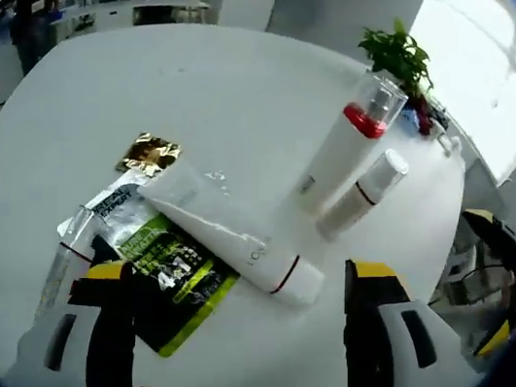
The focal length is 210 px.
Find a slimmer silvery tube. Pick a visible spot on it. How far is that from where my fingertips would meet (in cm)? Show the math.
Where the fingertips would meet: pixel (228, 254), depth ≈ 12.4 cm
Slimmer silvery tube: pixel (179, 193), depth ≈ 18.8 cm
Ahead = object depth − fingertip depth = 18.8 − 12.4 = 6.4 cm
Right of the fingertips ≈ -4.7 cm
Down from the fingertips ≈ -3.4 cm
Total distance = √(ahead² + right² + down²) = √(6.4² + (-4.7)² + (-3.4)²) = 8.6 cm
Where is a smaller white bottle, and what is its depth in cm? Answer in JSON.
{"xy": [391, 168], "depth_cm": 12.7}
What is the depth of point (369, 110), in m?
0.134
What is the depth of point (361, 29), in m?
1.556
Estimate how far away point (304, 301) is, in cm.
14.5
